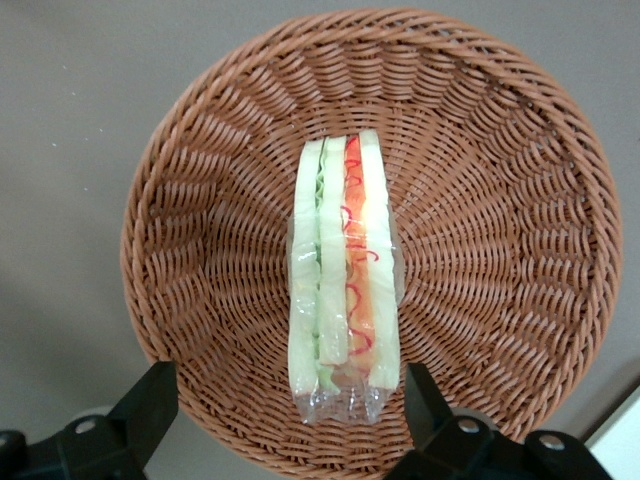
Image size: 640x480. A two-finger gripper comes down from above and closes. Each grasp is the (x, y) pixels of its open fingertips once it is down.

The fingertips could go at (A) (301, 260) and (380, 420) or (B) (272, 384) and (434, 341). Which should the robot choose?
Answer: B

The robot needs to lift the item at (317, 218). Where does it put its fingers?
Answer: [[253, 322], [437, 283]]

